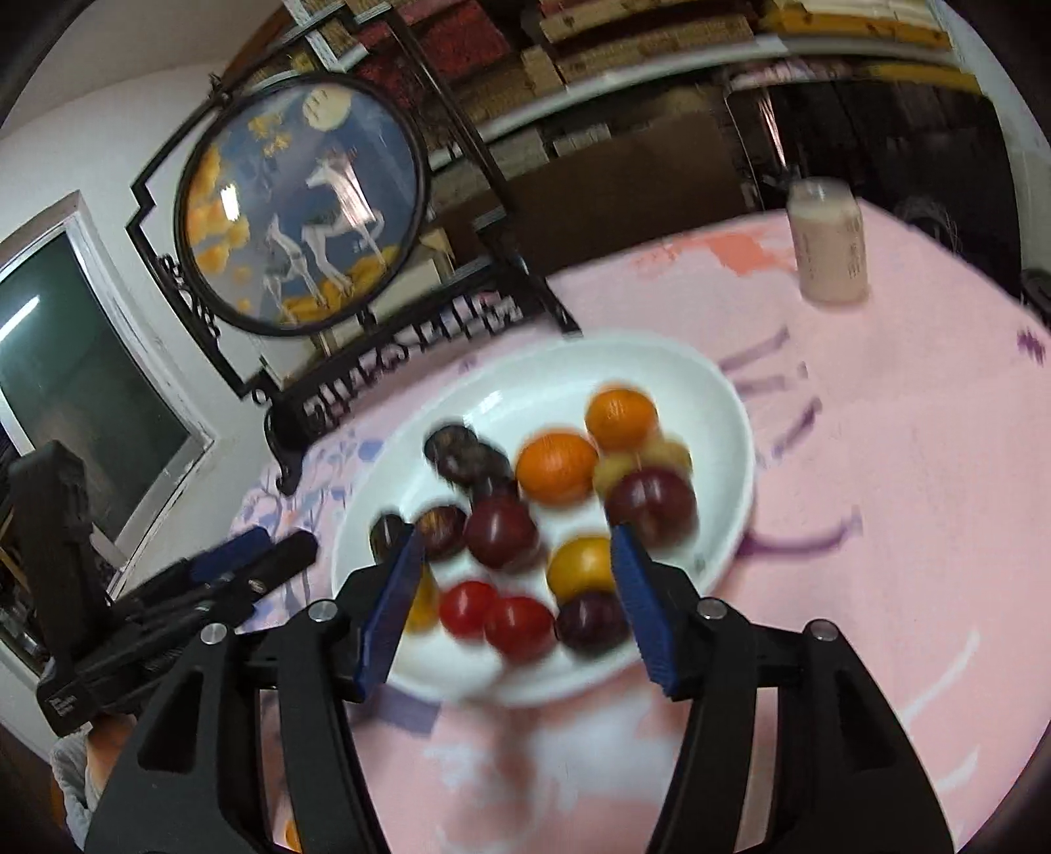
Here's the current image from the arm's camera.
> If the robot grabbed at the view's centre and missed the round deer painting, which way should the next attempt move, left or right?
left
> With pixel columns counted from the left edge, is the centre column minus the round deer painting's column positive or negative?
positive
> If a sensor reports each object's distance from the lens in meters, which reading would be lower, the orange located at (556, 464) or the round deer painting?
the orange
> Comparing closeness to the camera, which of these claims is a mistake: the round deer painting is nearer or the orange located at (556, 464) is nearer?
the round deer painting is nearer
